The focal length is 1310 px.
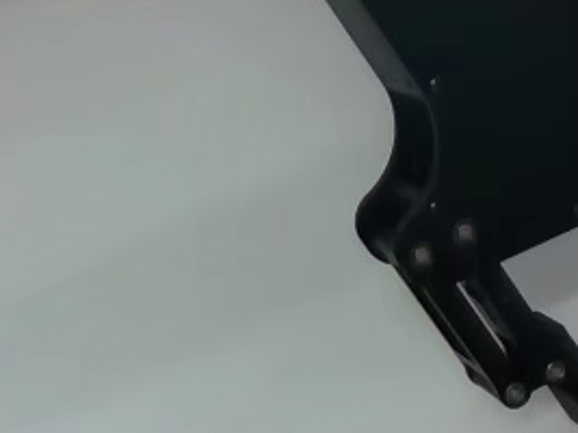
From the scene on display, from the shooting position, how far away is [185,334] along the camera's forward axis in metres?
0.380

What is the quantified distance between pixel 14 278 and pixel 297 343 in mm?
111

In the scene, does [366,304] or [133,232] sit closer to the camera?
[366,304]

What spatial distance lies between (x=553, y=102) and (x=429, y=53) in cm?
2.5

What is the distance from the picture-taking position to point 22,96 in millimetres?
501

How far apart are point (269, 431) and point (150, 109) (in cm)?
16.3

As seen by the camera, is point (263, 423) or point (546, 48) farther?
point (263, 423)

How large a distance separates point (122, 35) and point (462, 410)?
0.239 m

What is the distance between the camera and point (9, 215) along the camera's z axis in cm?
44.9

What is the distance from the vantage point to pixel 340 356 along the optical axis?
1.168ft

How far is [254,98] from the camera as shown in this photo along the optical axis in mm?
453

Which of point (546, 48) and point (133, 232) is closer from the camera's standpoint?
point (546, 48)

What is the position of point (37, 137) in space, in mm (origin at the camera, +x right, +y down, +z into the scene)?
(-91, -29, 477)

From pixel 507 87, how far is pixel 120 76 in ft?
0.915

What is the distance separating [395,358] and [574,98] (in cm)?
13.0

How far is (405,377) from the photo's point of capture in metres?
0.344

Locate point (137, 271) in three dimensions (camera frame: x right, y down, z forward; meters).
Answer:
(-0.047, 0.017, 0.407)

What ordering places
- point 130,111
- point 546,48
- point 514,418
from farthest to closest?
point 130,111 > point 514,418 > point 546,48

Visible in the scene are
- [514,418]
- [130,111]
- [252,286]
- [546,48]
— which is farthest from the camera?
[130,111]

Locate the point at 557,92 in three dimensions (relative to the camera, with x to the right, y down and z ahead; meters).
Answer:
(0.045, -0.021, 0.233)

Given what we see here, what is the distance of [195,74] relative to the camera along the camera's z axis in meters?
0.474

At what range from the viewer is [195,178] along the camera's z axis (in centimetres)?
43.1

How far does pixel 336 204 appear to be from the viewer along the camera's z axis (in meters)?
0.401
